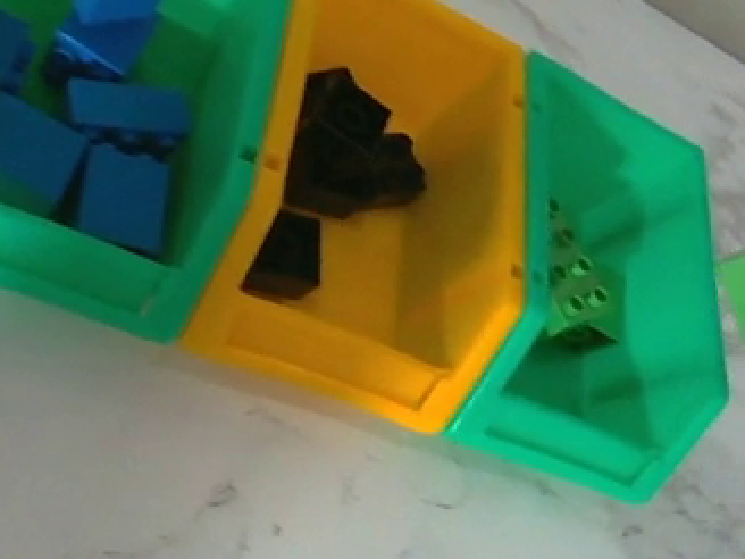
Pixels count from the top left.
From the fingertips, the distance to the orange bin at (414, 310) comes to 31.6 centimeters.
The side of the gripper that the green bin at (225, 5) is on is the left.
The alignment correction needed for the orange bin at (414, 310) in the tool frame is 4.8 centimeters to the right and 15.1 centimeters down.
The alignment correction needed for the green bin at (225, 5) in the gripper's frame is 4.0 centimeters to the left and 3.1 centimeters down.
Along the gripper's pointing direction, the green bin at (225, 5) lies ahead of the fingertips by 34.3 centimeters.
